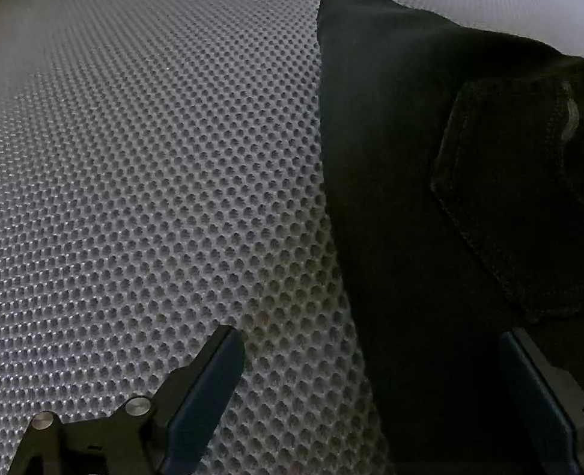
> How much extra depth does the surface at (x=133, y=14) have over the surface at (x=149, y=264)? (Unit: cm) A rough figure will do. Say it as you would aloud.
Eight centimetres.
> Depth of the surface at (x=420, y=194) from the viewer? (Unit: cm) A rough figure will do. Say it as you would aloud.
Twelve centimetres.
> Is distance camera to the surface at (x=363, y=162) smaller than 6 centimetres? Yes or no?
No.
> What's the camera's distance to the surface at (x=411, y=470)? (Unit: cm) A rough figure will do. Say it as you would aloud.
Ten centimetres.
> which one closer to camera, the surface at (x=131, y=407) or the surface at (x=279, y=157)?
The surface at (x=131, y=407).
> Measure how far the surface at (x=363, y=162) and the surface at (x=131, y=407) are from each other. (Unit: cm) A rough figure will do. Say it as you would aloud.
Eleven centimetres.
